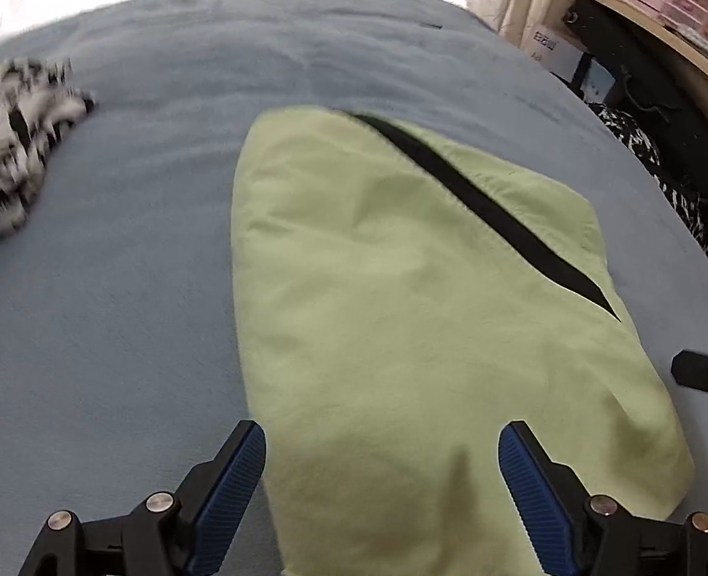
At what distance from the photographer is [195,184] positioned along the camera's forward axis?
277 millimetres

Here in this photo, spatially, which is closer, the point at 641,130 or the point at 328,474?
the point at 328,474

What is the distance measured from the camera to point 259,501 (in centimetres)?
16.0

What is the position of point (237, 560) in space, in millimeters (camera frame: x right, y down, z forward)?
(-57, 125, 138)

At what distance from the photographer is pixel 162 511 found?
0.208 feet

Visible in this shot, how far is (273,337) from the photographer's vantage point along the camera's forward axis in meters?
0.159

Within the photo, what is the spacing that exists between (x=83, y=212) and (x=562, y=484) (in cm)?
34.1

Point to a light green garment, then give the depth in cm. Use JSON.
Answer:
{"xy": [417, 343], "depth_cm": 16.5}

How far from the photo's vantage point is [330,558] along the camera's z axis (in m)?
0.113

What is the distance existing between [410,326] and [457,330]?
0.085 feet

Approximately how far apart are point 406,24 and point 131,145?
1.844 ft

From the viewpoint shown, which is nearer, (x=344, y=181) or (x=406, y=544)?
(x=406, y=544)

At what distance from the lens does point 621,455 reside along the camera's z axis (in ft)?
0.555

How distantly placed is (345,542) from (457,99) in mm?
482

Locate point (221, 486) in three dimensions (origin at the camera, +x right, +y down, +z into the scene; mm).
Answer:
(-32, 45, 76)

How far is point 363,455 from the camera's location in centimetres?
13.3

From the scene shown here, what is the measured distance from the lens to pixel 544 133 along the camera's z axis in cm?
43.4

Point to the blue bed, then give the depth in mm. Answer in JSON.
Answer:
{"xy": [71, 355], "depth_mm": 184}

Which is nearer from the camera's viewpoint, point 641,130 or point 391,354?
point 391,354
